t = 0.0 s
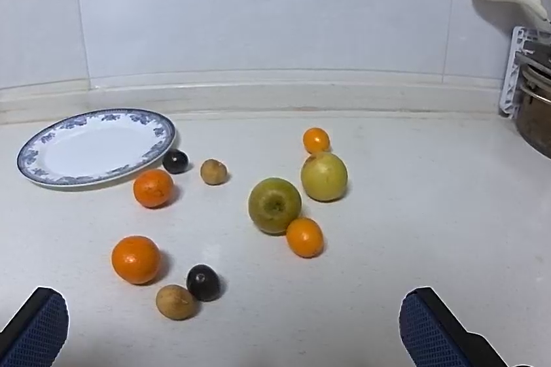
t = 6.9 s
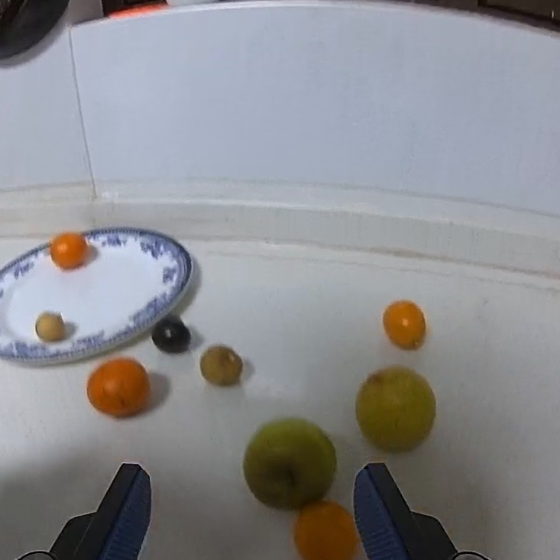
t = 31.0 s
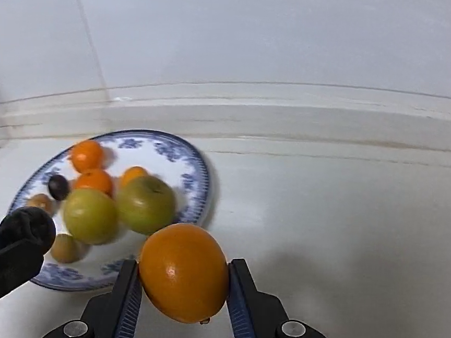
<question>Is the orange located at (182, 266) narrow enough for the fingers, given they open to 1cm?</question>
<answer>No</answer>
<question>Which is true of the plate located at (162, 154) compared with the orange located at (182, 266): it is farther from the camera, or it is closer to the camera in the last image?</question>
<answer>Farther</answer>
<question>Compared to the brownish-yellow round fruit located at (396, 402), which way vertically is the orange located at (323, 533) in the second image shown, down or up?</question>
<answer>Down</answer>
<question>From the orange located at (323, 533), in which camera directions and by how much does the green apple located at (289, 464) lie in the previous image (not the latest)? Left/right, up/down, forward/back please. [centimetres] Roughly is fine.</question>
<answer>Left 2cm, then up 3cm, then forward 2cm</answer>
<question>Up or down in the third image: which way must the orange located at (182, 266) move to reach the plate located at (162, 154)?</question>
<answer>Up</answer>
